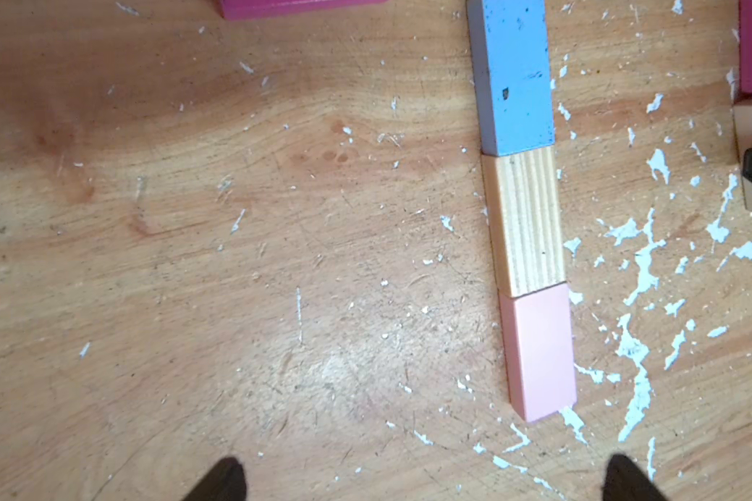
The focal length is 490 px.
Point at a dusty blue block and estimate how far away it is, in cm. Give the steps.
Location: (510, 52)
Edges: (475, 76), (549, 68)
Size in the image = √((549 − 475)² + (76 − 68)²) = 74 px
Actual size ≈ 3.1 cm
Distance = focal length × actual size ÷ size in the image = 490 × 3.1 ÷ 74 = 20.5 cm
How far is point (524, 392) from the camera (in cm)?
22.7
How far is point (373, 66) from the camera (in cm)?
19.1
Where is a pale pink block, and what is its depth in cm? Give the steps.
Location: (539, 354)
Edges: (533, 292), (545, 415)
Size in the image = √((545 − 533)² + (415 − 292)²) = 124 px
Actual size ≈ 5.9 cm
Distance = focal length × actual size ÷ size in the image = 490 × 5.9 ÷ 124 = 23.3 cm
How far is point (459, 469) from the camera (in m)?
0.237
